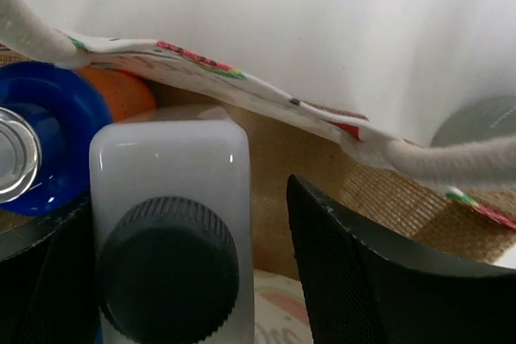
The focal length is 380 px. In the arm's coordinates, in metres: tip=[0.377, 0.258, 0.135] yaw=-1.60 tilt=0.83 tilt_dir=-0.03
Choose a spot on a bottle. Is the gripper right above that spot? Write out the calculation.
Bottle: pixel (13, 151)
Where the gripper would land: (202, 179)
Error right in the image ≈ -0.050 m
Error up in the image ≈ 0.016 m
Image right, in the arm's axes = (cos(yaw), sin(yaw)) = (cos(-1.60), sin(-1.60)) = (-0.029, -1.000)
Image up, in the arm's axes = (-sin(yaw), cos(yaw)) = (1.000, -0.029)
Move = error right × image right + error up × image up = -0.050 × (-0.029, -1.000) + 0.016 × (1.000, -0.029) = (0.017, 0.050) m
New position = tip + move = (0.377, 0.258) + (0.017, 0.050) = (0.394, 0.308) m
Distance to move = √(0.017² + 0.050²) = 0.053 m
Lined up (within 0.02 m)? 0.053 ≥ 0.02, so no
